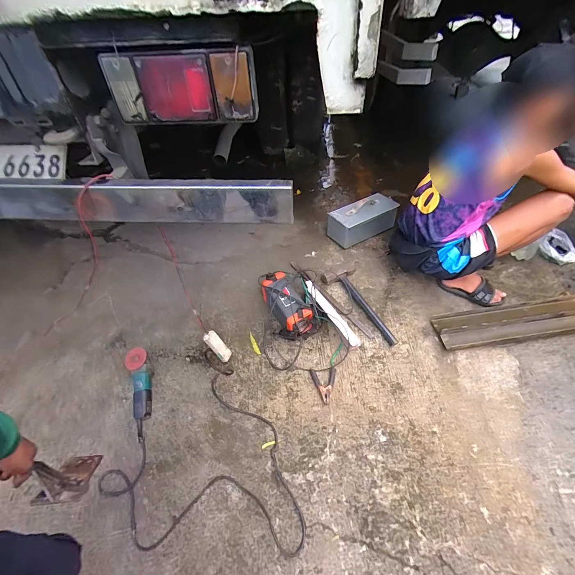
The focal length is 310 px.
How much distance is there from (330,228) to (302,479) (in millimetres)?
1206

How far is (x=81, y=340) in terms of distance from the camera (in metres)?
1.52

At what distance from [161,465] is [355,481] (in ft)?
2.31

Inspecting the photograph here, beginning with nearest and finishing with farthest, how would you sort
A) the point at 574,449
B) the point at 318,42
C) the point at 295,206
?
the point at 318,42 → the point at 574,449 → the point at 295,206

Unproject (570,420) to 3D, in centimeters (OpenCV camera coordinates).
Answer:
(104.1, 48.9, 113.7)

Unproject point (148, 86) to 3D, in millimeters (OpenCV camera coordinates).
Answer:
(-315, -454, 700)

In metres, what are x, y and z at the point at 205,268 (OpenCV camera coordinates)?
(-0.438, -0.099, 1.647)

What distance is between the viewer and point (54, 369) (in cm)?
144.8

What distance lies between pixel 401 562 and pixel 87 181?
1.40 m

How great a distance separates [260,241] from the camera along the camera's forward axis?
180.5 cm

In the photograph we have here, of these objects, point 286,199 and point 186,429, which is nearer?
point 286,199

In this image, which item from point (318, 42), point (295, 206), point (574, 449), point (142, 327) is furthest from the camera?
point (295, 206)

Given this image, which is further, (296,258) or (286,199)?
(296,258)

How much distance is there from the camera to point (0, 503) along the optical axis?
1159mm

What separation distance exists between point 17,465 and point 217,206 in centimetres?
67.1

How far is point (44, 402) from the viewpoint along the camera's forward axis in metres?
1.33

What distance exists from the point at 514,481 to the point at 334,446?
1.963 feet

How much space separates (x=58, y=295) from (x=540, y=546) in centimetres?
228.7

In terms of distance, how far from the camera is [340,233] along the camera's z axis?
165.9cm

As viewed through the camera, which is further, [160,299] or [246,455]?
[160,299]

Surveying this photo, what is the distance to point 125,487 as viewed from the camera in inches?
44.26

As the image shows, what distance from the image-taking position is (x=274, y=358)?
1321mm

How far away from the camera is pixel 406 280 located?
1.55m
